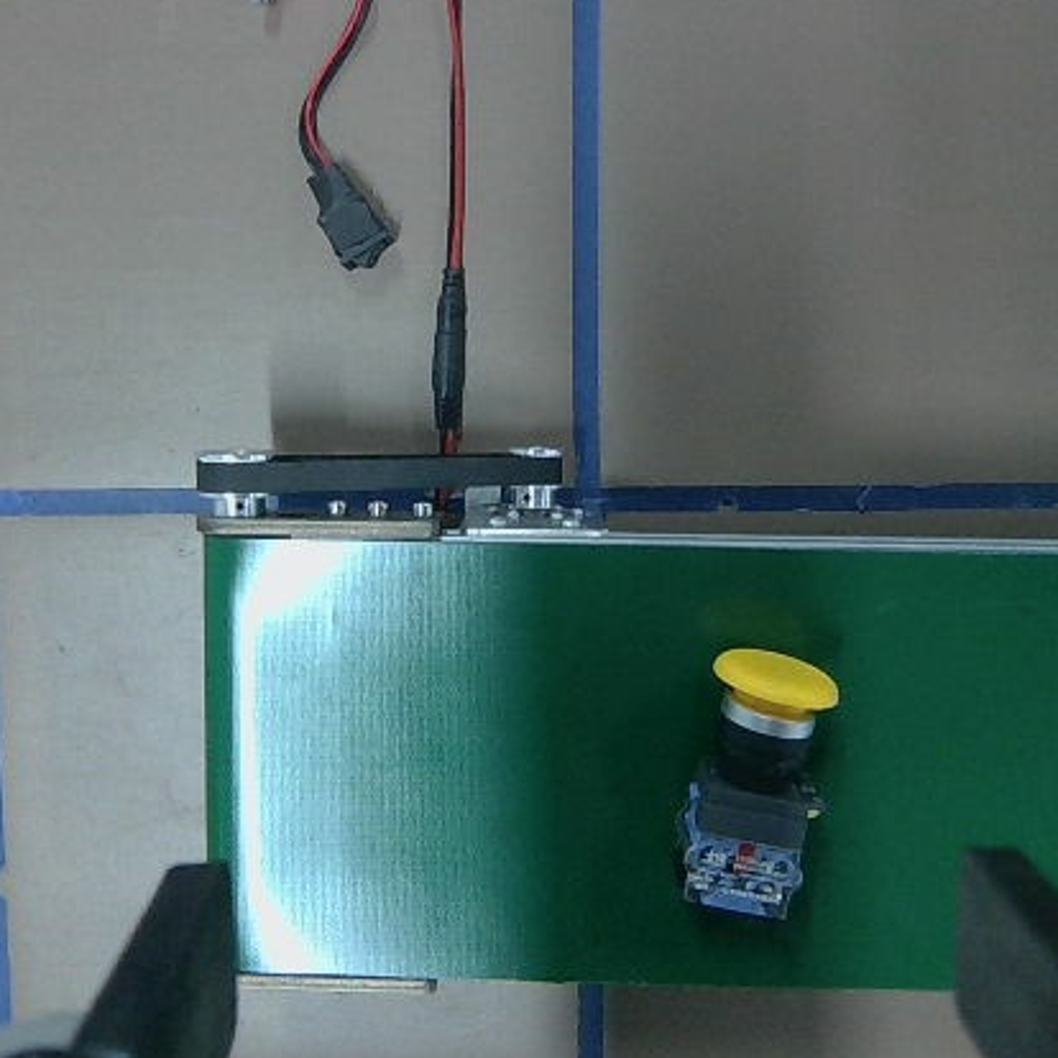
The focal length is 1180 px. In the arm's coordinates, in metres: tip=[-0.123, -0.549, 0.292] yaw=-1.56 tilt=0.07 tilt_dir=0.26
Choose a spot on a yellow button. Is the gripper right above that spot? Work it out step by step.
Yellow button: pixel (773, 683)
Where the gripper would land: (548, 600)
Error right in the image ≈ 0.071 m
Error up in the image ≈ -0.026 m
Image right, in the arm's axes = (cos(yaw), sin(yaw)) = (cos(-1.56), sin(-1.56)) = (0.011, -1.000)
Image up, in the arm's axes = (-sin(yaw), cos(yaw)) = (1.000, 0.011)
Move = error right × image right + error up × image up = 0.071 × (0.011, -1.000) + (-0.026) × (1.000, 0.011) = (-0.025, -0.071) m
Goal = tip + move = (-0.123, -0.549) + (-0.025, -0.071) = (-0.148, -0.620) m
Length of the move = √((-0.025)² + (-0.071)²) = 0.075 m
Lined up (within 0.02 m)? 0.075 ≥ 0.02, so no
